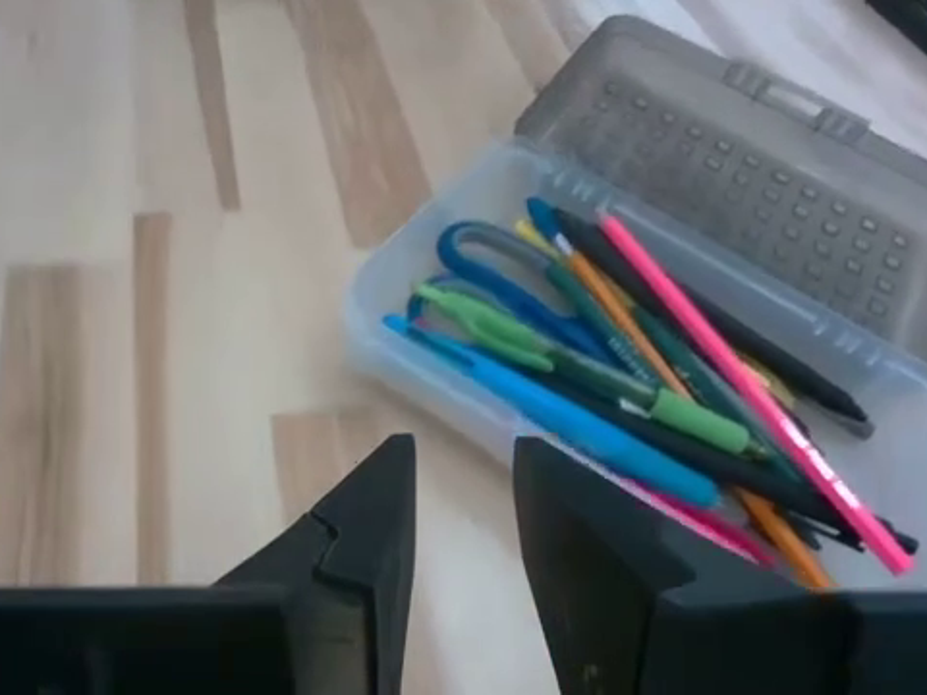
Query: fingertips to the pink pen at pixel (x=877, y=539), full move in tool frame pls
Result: right 14.2 centimetres; down 7.1 centimetres; forward 7.1 centimetres
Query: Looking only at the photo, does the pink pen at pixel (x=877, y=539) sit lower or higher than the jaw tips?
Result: lower
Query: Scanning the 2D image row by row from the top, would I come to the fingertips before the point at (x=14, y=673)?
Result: yes
